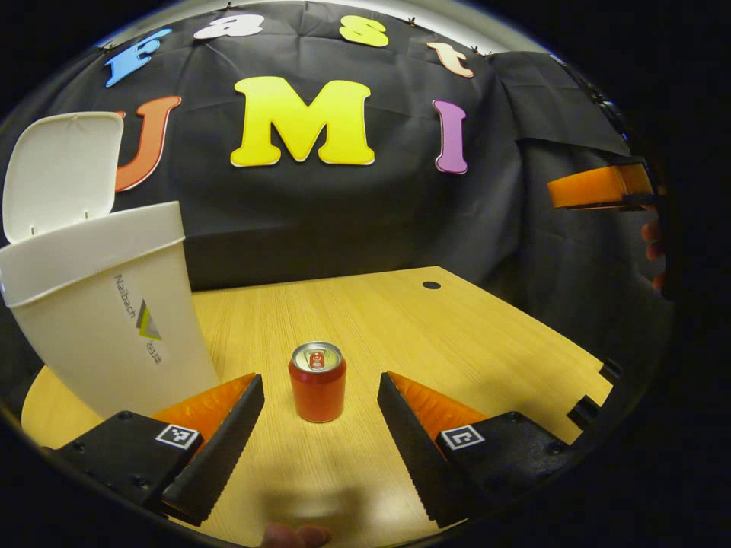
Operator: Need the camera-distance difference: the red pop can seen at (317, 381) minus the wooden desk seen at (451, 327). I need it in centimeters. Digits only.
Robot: -27.5
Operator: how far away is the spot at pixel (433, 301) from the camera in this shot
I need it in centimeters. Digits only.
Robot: 59.2
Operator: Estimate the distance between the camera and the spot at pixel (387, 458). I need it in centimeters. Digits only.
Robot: 19.8
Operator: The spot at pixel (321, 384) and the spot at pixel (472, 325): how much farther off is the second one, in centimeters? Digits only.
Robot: 28.0
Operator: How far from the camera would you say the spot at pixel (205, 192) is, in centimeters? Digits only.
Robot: 42.8
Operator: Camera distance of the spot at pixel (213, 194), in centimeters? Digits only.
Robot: 43.8
